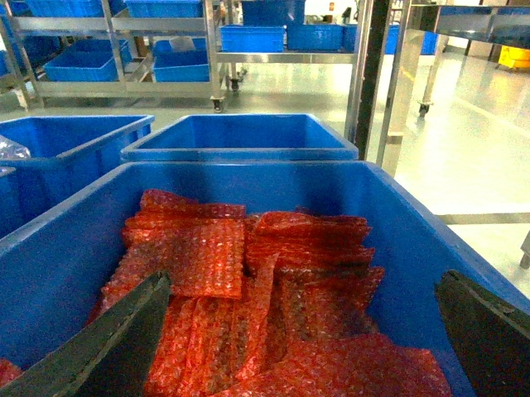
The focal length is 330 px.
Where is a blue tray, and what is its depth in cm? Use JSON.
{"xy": [58, 260], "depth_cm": 28.5}
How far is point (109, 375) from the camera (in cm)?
7.0
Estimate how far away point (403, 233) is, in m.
0.319
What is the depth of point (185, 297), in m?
0.307
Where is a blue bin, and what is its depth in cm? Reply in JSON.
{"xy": [212, 136], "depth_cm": 90.0}
